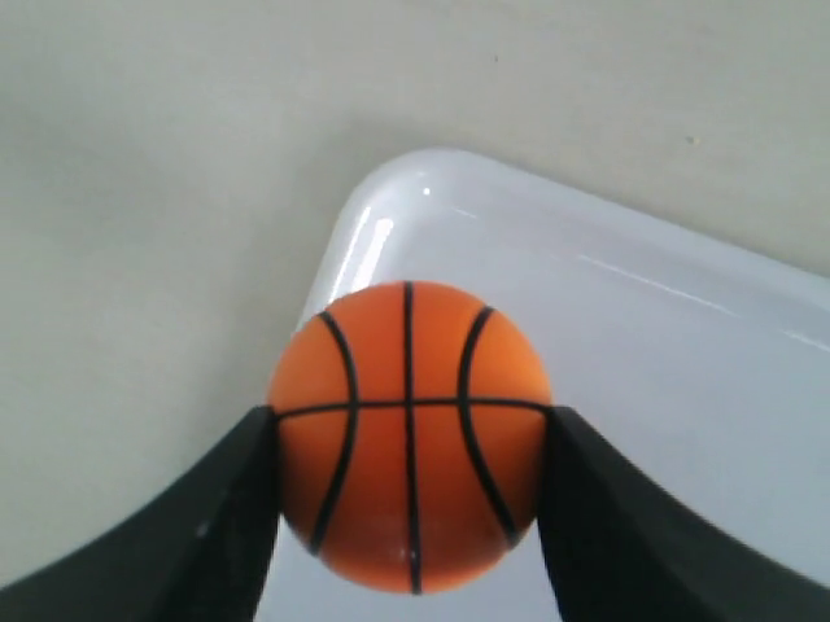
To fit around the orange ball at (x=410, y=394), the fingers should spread 4.5 cm.
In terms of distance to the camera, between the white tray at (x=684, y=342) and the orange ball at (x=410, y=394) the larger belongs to the white tray.
